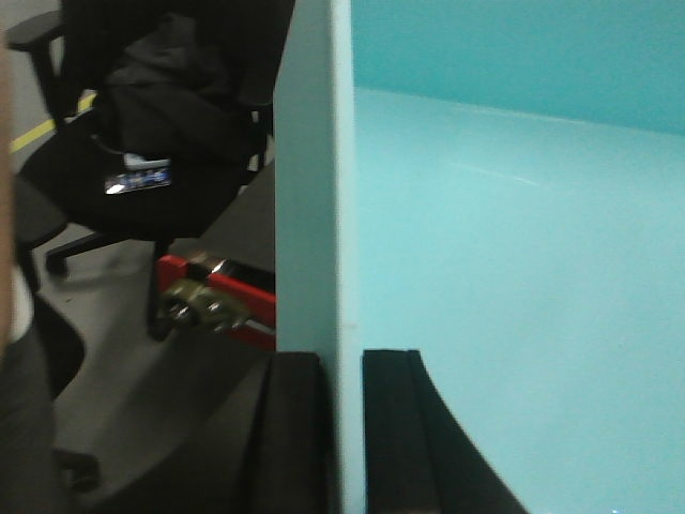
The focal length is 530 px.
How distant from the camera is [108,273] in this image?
1.704 m

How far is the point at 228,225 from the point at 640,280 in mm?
553

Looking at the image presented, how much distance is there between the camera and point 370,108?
24.9cm

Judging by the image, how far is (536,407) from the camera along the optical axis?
0.211 m

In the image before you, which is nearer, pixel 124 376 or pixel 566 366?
pixel 566 366

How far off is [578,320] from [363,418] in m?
0.174

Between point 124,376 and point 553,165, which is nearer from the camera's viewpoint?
point 553,165

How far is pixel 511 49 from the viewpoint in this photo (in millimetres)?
240

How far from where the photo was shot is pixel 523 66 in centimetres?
24.5

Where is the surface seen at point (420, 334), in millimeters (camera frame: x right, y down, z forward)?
(36, 41, 213)

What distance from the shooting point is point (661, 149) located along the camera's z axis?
265mm

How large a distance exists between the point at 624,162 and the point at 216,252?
500 millimetres

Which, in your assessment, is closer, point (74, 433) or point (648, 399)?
point (648, 399)

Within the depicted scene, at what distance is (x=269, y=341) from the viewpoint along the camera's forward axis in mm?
636

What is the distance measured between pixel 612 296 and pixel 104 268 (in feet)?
5.616

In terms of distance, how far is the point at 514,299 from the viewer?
0.225 meters

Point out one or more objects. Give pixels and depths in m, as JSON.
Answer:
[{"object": "small metal fitting", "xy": [197, 304], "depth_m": 0.632}, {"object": "blue bin", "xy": [515, 268], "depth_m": 0.229}]

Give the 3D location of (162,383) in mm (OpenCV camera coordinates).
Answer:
(-449, 402, 1428)
